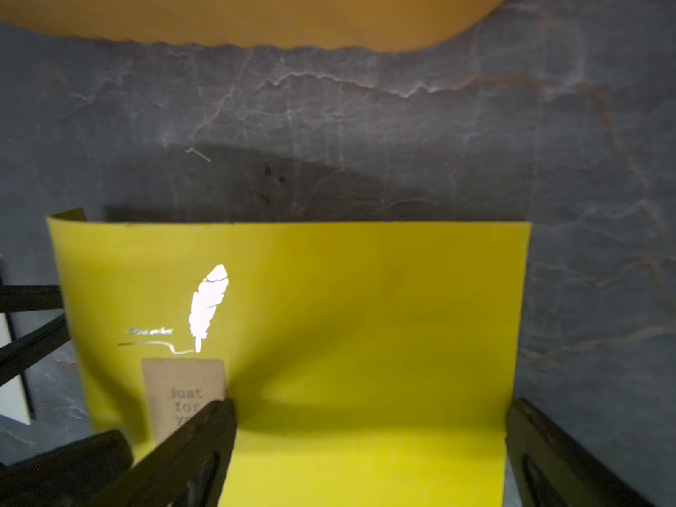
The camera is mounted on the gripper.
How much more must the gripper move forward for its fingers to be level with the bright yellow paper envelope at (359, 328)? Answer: 10 millimeters
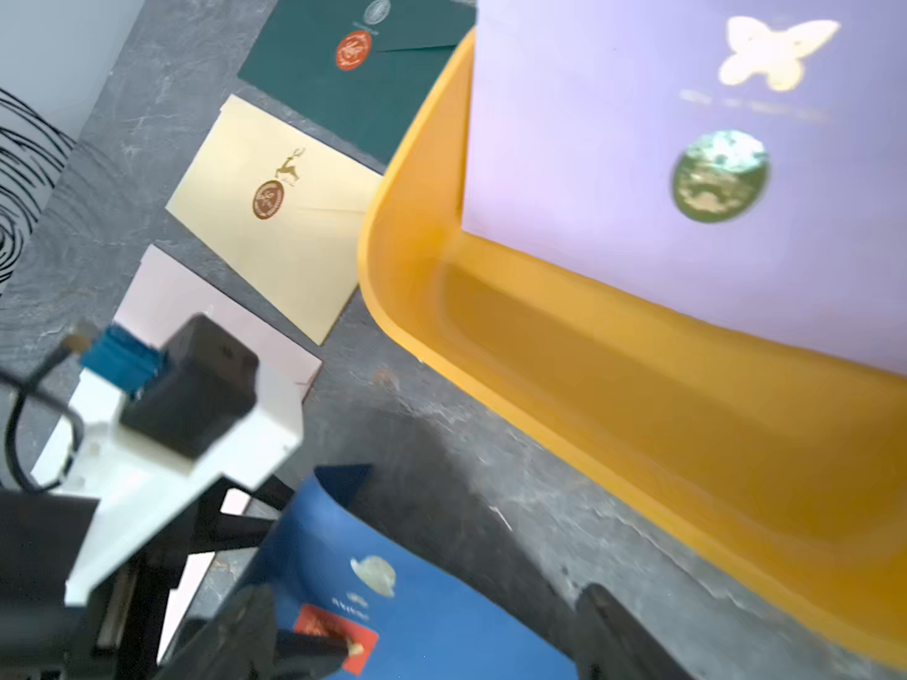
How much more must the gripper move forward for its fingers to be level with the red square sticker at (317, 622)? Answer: 57 millimeters
